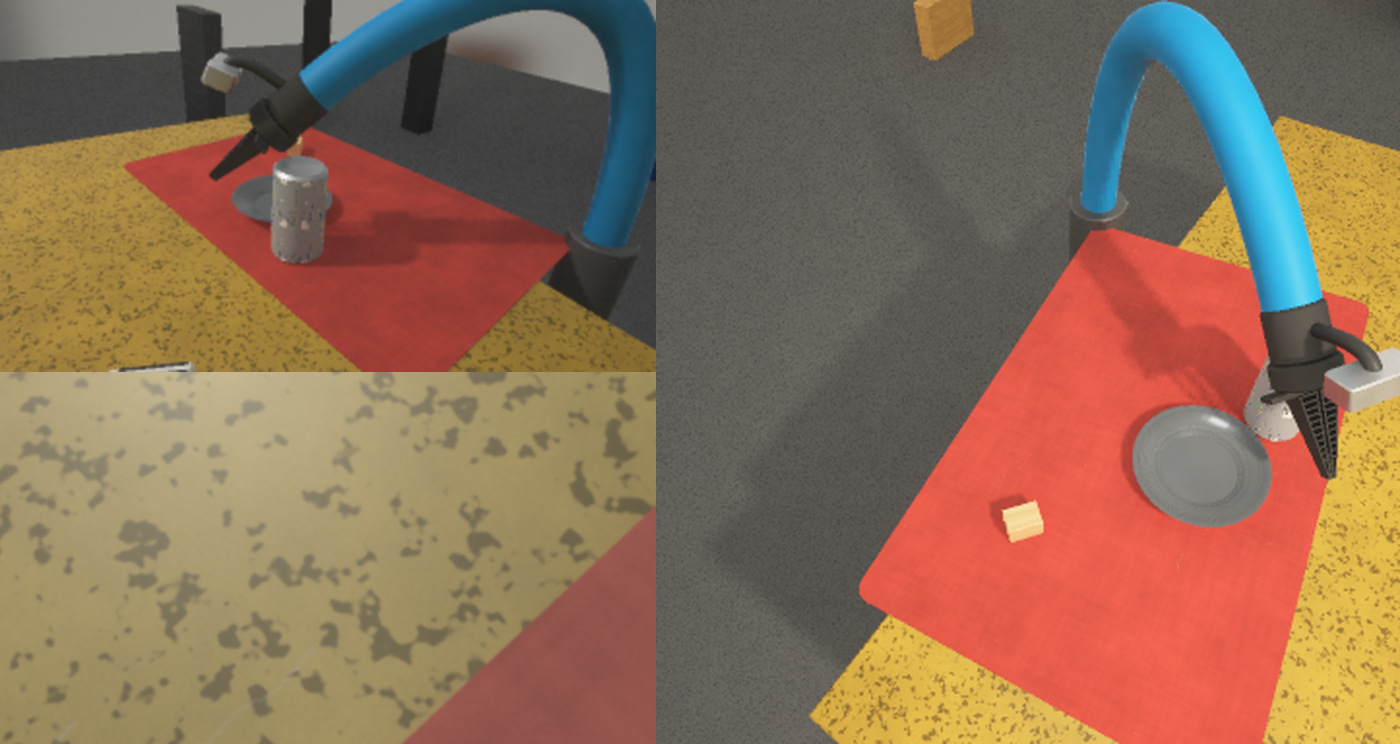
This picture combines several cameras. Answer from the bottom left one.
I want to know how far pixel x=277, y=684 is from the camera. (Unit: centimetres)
It's roughly 21.5 centimetres from the lens.

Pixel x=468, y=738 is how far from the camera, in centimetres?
Depth: 21.0 centimetres.

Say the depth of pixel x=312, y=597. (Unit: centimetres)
Close to 22.2 centimetres.

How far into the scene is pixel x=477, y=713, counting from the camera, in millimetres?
About 212 millimetres from the camera.

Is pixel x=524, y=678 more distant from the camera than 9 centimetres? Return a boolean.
True

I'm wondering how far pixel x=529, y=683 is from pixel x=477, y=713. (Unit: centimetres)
Approximately 1.1 centimetres.

